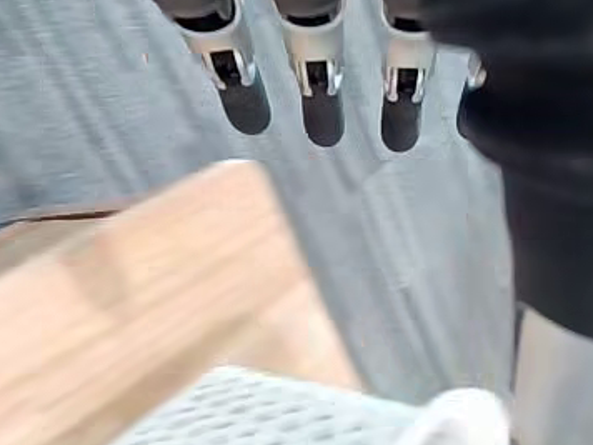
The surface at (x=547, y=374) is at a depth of 64 millimeters.
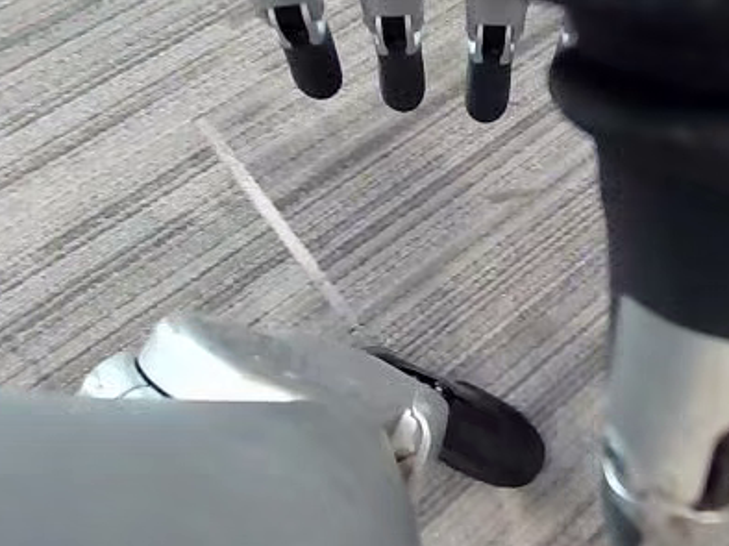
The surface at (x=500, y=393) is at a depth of 507 millimeters.
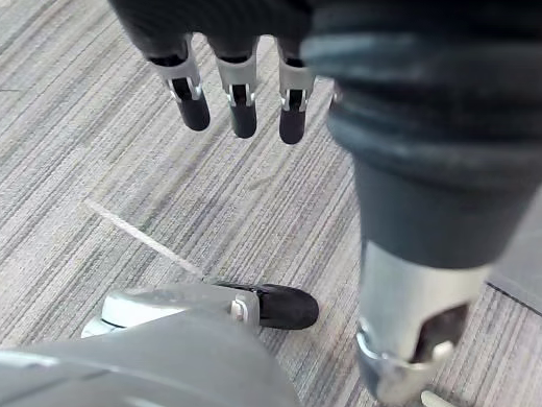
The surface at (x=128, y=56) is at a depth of 648 millimeters.
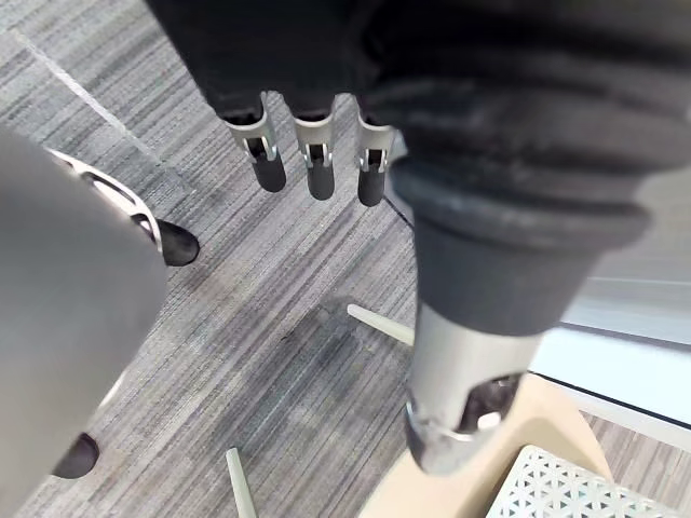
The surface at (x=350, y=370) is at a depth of 677 millimeters.
